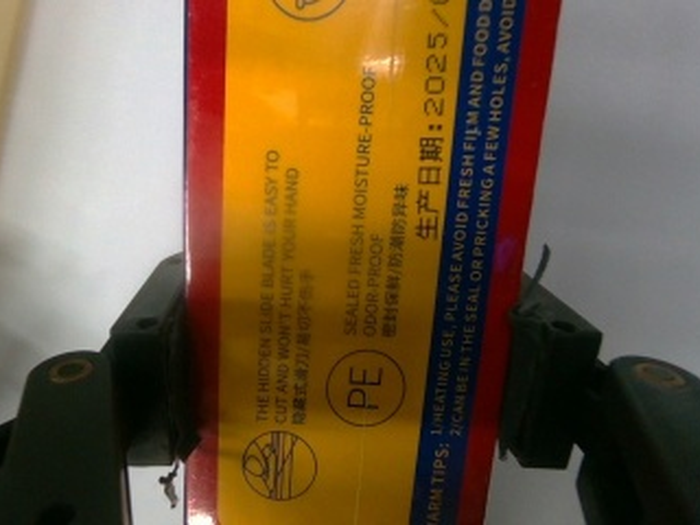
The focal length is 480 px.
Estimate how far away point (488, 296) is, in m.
0.076
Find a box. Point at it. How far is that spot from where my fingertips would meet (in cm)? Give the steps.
Where the fingertips would meet: pixel (321, 289), depth ~ 11.2 cm
Box: pixel (366, 103), depth ~ 7.1 cm
Forward = object depth - fingertip depth = 7.1 - 11.2 = -4.1 cm
Right of the fingertips ~ 0.4 cm
Down from the fingertips ~ -3.0 cm
Straight-line distance = sqrt(forward**2 + right**2 + down**2) = sqrt((-4.1)**2 + 0.4**2 + (-3.0)**2) = 5.1 cm
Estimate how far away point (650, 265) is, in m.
0.163
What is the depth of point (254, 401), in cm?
8.2
